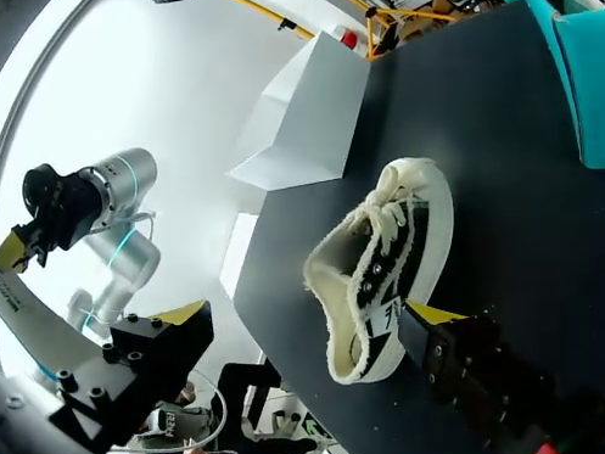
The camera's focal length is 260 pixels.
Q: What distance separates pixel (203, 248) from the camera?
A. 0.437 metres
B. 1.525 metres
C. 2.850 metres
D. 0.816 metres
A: B
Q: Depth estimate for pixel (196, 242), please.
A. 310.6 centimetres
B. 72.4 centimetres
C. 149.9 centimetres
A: C
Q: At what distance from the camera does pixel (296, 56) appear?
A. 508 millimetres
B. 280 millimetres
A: A
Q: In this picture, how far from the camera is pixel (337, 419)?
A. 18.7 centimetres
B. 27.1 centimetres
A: B
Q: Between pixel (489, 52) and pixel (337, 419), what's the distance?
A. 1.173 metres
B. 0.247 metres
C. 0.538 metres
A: C
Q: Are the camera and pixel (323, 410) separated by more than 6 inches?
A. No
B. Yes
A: B
